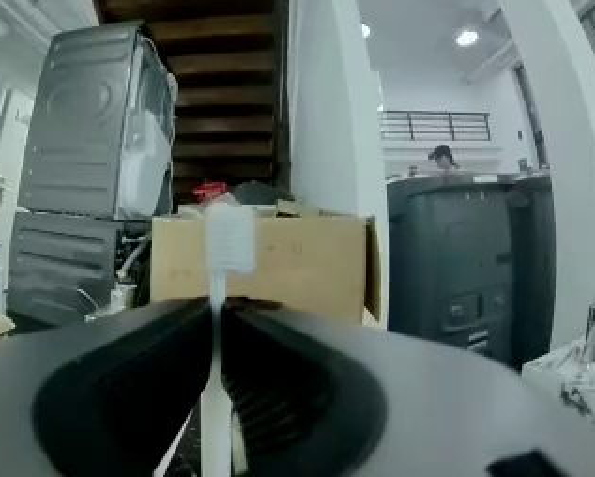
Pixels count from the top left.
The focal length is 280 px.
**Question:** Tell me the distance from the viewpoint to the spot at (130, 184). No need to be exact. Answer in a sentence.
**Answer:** The camera is separated from the spot at (130, 184) by 868 mm.

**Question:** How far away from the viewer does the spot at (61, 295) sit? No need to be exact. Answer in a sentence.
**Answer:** Looking through the camera, the spot at (61, 295) is about 814 mm away.

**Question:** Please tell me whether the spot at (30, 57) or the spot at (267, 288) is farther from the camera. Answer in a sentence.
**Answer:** Of the spot at (30, 57) and the spot at (267, 288), the more distant from the viewpoint is the spot at (30, 57).

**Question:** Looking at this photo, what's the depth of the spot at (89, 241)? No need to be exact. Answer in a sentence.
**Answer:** The spot at (89, 241) appears at a camera distance of 818 mm.

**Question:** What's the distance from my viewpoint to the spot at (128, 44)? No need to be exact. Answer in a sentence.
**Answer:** The camera is separated from the spot at (128, 44) by 780 mm.

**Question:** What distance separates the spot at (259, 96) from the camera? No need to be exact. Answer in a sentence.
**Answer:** The estimated depth of the spot at (259, 96) from the camera is 1883 mm.

